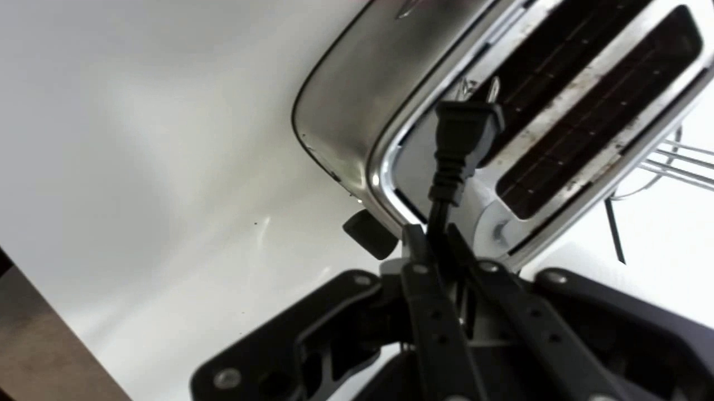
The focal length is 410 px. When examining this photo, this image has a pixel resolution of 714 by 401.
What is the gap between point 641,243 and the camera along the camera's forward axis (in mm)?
530

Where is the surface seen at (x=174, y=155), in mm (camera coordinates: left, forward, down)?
(165, 365, -42)

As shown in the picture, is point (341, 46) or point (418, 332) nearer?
point (418, 332)

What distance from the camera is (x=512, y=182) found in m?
0.262

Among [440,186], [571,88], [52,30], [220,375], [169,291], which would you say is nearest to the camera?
[220,375]

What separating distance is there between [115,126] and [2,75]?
8.1cm

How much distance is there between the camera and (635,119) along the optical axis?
0.238 metres

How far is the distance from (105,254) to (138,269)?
31mm

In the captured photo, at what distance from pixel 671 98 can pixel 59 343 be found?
5.130 feet

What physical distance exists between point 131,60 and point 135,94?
0.027 m

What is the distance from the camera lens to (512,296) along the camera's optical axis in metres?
0.104

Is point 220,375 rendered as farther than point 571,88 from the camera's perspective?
No

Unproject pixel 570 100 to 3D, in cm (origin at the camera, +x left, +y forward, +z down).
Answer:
(-11.4, 22.2, -5.5)

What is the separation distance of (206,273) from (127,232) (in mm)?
82

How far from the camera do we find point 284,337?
9.5cm

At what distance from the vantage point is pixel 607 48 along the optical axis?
21.7 cm

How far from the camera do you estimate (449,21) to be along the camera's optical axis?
8.14 inches

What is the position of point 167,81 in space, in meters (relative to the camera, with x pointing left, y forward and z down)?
(0.160, 0.341, -0.101)

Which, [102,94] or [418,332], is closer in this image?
[418,332]

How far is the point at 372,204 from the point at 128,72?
0.807 ft

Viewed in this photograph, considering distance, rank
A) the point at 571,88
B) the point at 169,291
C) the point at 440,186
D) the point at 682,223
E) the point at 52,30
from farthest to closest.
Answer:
the point at 682,223 → the point at 169,291 → the point at 52,30 → the point at 571,88 → the point at 440,186

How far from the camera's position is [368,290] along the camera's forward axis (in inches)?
4.47

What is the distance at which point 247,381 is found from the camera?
3.24 inches
